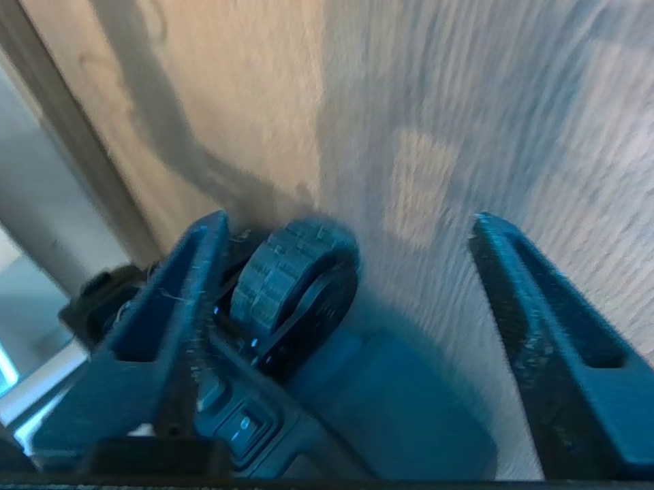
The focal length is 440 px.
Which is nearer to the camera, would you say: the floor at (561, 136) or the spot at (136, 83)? the floor at (561, 136)
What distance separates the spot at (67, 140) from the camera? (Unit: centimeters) 79.1 centimeters
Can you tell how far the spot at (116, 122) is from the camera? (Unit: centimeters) 71.2 centimeters
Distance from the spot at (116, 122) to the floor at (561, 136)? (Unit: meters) 0.684 meters
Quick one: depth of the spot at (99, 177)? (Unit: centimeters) 87.0 centimeters
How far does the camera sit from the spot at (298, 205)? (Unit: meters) 0.481 meters
